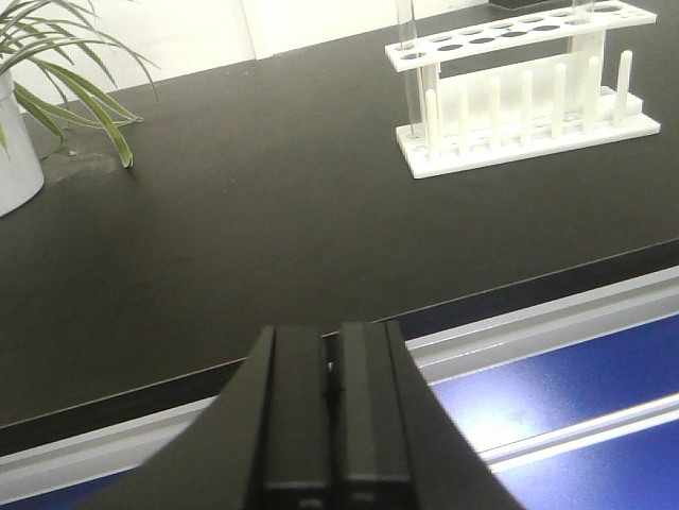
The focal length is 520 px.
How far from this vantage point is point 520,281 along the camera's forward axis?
34.1 cm

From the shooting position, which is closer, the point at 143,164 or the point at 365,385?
the point at 365,385

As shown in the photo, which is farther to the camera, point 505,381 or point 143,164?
point 143,164

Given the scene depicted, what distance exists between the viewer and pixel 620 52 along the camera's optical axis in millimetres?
634

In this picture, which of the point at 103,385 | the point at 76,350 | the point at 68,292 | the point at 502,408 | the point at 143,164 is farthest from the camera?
the point at 143,164

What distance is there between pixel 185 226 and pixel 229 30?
568 millimetres

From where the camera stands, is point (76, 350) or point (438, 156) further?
point (438, 156)

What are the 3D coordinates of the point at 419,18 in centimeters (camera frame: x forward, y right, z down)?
(97.7, 16.9, -39.5)

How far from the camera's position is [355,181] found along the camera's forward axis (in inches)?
19.21

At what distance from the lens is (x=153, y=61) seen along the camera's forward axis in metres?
0.918

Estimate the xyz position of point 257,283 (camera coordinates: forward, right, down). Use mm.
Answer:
(382, -52, 38)

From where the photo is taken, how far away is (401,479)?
0.070 meters

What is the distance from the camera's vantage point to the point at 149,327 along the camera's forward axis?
14.20 inches

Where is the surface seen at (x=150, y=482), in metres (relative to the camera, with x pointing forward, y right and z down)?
(0.066, -0.022, 0.032)

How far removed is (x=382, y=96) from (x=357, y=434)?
0.624 meters

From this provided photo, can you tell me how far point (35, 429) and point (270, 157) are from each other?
1.117 feet

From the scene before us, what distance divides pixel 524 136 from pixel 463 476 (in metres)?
0.445

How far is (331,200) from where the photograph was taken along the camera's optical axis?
46.7cm

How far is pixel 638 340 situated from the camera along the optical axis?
37.6 centimetres

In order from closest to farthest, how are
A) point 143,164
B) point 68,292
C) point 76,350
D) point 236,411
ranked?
point 236,411, point 76,350, point 68,292, point 143,164

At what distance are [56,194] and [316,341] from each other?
0.566m

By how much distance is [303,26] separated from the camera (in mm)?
941

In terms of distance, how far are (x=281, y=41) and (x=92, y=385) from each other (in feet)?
2.502
